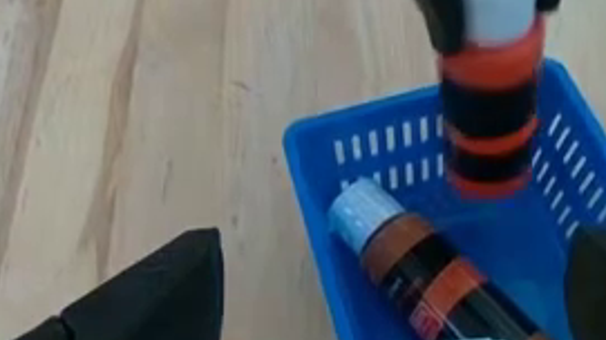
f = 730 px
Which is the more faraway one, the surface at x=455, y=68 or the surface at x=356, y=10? surface at x=356, y=10
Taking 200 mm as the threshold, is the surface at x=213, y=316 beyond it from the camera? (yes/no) No
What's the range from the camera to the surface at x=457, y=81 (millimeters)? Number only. 222
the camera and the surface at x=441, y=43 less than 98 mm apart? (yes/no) No
